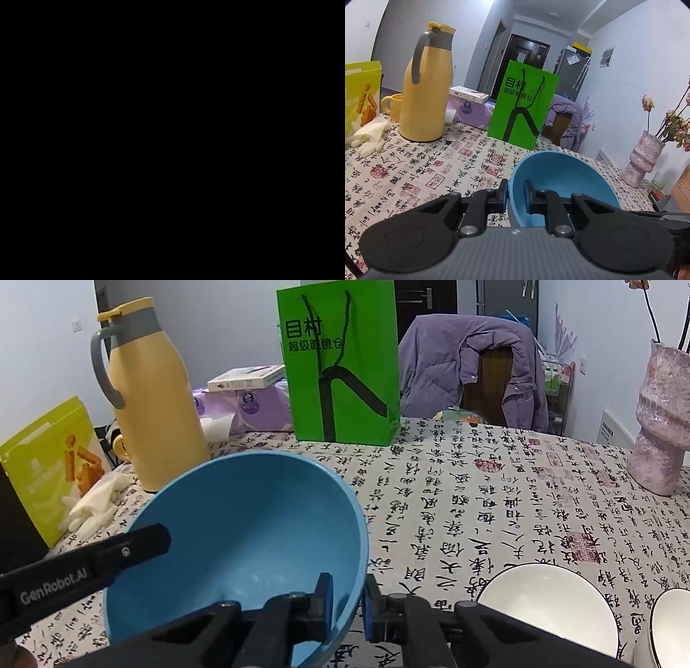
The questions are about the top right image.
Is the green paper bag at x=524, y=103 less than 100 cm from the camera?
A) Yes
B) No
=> A
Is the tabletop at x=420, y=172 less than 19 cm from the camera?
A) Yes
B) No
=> B
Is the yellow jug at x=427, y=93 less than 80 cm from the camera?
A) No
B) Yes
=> B
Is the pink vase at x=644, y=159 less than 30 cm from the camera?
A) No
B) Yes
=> A
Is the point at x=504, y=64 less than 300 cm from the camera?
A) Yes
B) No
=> B
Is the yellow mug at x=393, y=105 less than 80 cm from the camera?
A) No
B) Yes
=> B
